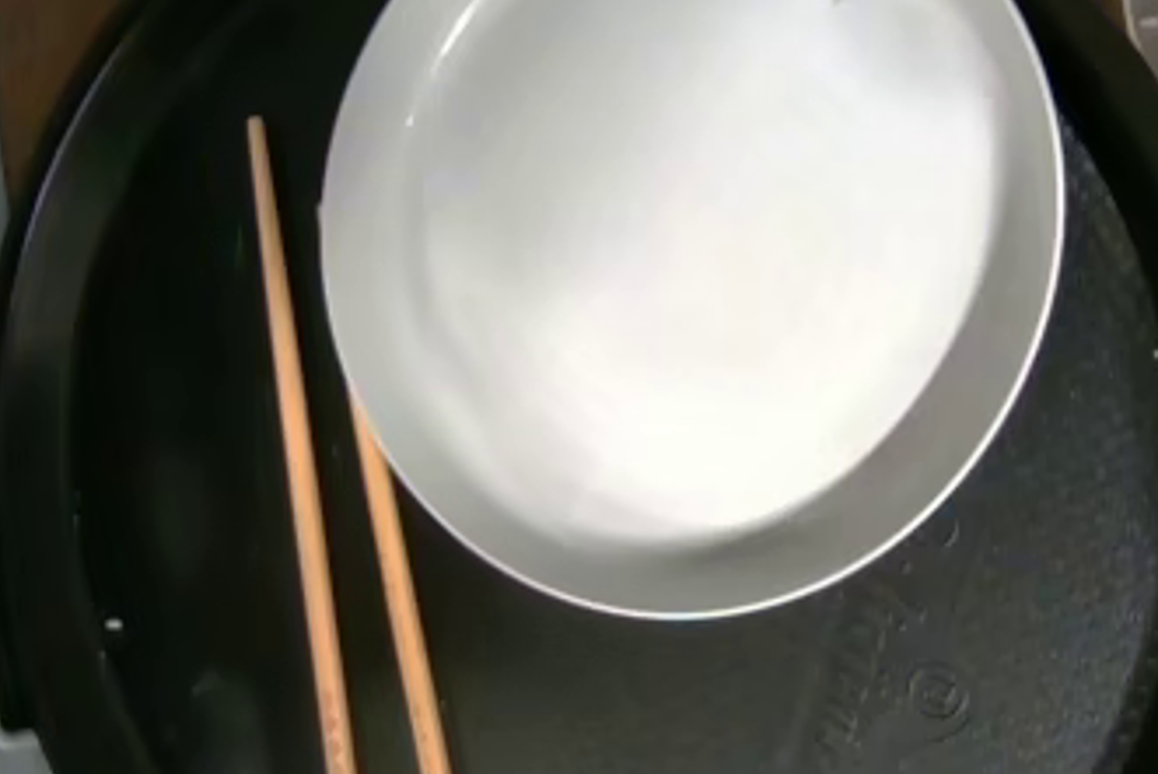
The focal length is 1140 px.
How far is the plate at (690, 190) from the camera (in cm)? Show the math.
True span ≈ 18.6 cm
Opposite edges: (323, 218), (1061, 218)
Apparent span = 1061 − 323 = 738 px
Depth = focal length × true span / apparent span = 1140 × 18.6 / 738 = 28.7 cm
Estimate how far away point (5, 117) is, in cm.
37.2
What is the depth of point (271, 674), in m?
0.35
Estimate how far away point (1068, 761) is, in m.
0.27
